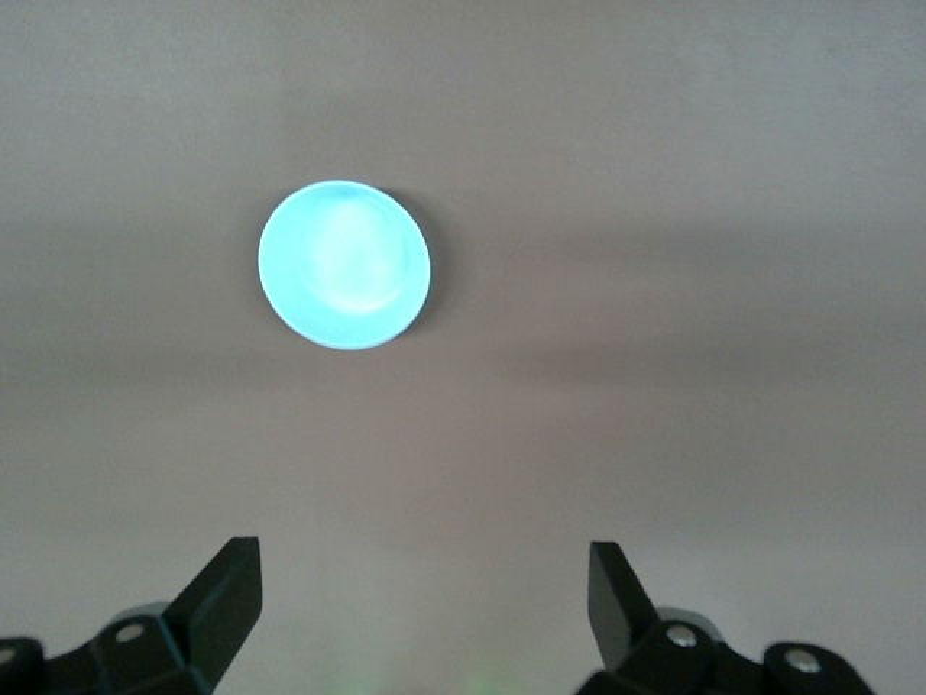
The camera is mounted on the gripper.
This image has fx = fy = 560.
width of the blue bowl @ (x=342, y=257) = 12.0 centimetres
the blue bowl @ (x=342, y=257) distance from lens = 43.0 centimetres
